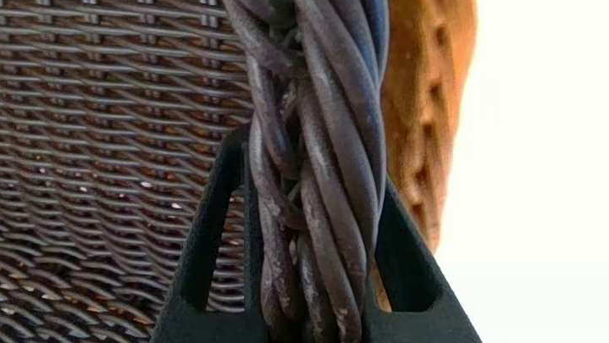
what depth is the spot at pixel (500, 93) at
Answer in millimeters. 342 millimeters
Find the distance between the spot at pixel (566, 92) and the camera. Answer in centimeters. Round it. 33 centimeters
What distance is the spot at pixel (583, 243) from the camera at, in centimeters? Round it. 37 centimeters
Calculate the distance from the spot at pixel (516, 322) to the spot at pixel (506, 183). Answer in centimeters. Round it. 10 centimeters
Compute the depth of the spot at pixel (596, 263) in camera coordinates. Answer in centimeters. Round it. 37 centimeters
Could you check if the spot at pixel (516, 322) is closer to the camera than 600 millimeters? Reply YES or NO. YES
